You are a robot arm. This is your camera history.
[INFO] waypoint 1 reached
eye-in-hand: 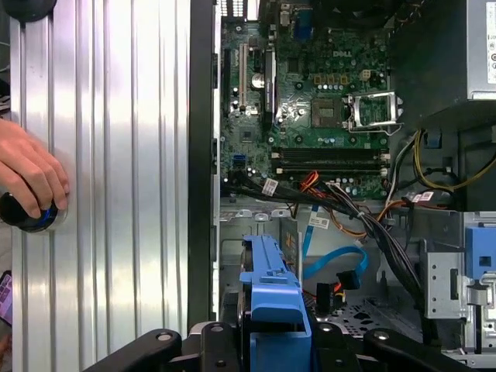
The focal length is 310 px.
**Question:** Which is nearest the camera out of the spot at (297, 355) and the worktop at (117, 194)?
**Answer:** spot at (297, 355)

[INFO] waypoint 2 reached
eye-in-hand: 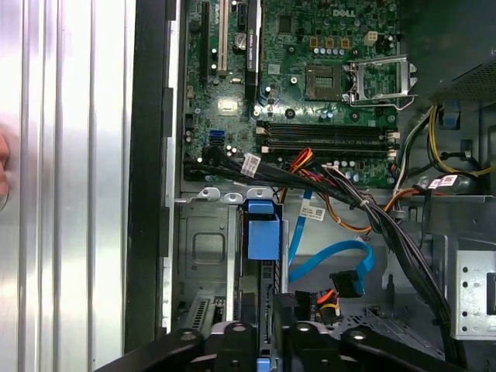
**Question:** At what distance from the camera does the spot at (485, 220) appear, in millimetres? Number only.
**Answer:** 226

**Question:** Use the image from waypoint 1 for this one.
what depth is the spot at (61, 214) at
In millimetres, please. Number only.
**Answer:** 427

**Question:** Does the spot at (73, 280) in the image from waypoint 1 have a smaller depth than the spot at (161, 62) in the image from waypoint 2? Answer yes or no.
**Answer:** no

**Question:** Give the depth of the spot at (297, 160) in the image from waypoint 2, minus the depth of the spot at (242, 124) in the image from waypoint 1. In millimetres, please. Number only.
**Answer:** -139

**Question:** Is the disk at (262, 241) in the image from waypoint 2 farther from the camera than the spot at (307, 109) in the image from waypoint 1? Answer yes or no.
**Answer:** no

